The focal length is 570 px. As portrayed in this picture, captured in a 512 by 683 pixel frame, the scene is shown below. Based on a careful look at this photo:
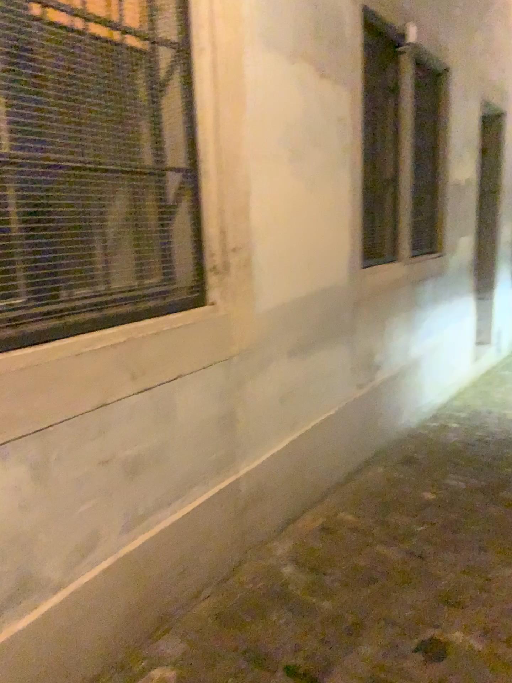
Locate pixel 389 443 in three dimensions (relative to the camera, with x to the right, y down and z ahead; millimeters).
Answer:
(849, 687, 3598)

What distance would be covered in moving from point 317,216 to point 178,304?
975mm

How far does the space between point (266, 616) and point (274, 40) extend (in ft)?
6.68

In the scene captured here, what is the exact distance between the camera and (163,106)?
181 cm

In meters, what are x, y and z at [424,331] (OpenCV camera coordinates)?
(1.26, -0.02, 4.23)

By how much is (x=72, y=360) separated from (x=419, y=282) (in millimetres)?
3171

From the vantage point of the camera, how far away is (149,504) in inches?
67.1

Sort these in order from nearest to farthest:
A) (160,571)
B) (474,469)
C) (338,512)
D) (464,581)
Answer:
(160,571), (464,581), (338,512), (474,469)

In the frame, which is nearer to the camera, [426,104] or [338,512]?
[338,512]

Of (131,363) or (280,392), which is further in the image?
(280,392)

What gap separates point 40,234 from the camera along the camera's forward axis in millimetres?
1445

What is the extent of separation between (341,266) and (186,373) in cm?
131

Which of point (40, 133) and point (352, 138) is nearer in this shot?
point (40, 133)

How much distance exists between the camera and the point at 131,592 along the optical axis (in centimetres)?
164

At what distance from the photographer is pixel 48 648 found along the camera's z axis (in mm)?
1382

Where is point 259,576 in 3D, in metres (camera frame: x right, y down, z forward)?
(0.01, 0.88, 2.08)

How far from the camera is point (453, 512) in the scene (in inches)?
104

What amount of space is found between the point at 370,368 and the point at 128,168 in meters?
2.06

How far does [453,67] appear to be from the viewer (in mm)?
4320

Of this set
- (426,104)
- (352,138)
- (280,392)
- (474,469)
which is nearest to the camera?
(280,392)

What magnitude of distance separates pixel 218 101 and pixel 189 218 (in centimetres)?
39

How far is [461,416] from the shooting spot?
425cm

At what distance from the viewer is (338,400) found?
115 inches
